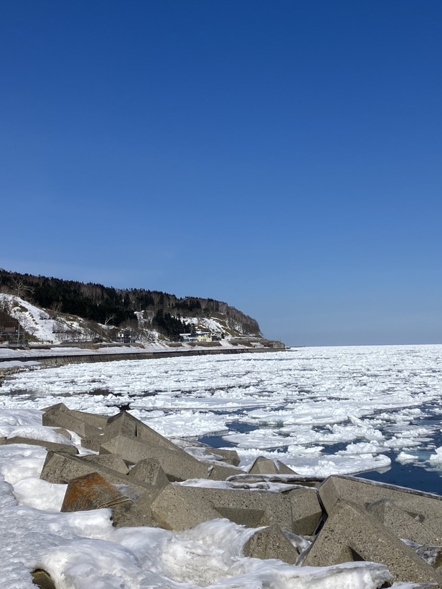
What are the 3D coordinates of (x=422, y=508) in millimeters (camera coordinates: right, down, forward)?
(2109, 2228, 6564)

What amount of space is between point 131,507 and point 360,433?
393 inches

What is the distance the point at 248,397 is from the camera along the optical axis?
910 inches

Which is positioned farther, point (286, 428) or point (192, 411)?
point (192, 411)

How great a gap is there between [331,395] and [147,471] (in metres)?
17.3

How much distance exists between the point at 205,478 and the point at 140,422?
1.66 meters

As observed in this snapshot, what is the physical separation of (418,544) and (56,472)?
127 inches

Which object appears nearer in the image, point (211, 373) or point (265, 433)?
point (265, 433)

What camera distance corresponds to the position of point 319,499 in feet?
21.3

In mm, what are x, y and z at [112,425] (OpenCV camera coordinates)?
(-1621, 1970, 9664)

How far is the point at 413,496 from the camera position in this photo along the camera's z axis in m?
6.64

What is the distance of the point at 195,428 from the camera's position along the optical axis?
15.6m

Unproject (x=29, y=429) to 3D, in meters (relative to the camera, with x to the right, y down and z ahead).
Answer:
(-2.65, 1.87, 8.96)

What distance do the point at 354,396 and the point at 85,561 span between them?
19580mm

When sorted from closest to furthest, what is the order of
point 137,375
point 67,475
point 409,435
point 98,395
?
point 67,475, point 409,435, point 98,395, point 137,375

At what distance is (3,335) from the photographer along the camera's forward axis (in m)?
77.6

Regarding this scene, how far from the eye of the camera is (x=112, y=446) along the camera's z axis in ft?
28.6

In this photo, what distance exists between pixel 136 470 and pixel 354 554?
2.96 meters

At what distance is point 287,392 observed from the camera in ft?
81.5

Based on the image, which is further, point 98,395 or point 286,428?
point 98,395

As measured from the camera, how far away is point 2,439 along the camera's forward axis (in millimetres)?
8581

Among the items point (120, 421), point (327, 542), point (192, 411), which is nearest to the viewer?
point (327, 542)

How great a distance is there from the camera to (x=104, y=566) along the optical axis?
3841mm
